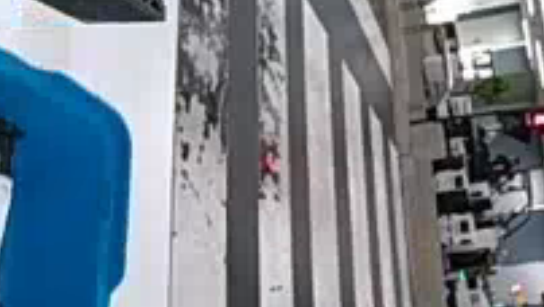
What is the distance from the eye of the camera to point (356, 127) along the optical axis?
499.4 centimetres

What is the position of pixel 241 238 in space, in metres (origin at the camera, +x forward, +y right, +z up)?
(2.558, -0.122, -0.365)

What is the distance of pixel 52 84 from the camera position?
39.3 centimetres

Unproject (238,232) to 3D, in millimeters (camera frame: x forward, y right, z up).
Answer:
(2549, -133, -341)

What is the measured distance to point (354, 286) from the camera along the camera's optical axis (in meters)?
4.13

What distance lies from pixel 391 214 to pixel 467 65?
151.05 inches

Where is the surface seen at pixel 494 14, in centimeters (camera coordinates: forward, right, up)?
(846.0, 334.1, 210.5)

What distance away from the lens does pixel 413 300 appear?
21.620 ft

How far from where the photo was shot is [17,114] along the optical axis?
0.41 metres

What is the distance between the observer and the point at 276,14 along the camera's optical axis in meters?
3.43

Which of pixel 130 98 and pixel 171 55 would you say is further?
pixel 171 55

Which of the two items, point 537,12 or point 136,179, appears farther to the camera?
point 537,12

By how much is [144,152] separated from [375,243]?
461.8 cm

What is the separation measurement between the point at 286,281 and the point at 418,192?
15.536ft

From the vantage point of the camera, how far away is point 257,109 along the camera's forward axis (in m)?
2.95

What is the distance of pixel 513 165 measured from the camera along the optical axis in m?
9.74

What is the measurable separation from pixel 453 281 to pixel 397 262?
142.14 inches

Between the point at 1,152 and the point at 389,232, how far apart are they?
17.982 feet

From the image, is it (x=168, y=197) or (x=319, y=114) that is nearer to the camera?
(x=168, y=197)

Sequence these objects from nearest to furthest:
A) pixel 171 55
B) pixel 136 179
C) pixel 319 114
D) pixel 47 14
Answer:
pixel 47 14, pixel 136 179, pixel 171 55, pixel 319 114

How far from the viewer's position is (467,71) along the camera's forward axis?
8.69 metres

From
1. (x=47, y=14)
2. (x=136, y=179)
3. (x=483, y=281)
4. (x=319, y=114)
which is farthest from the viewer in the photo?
(x=483, y=281)

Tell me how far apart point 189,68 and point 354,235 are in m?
2.38
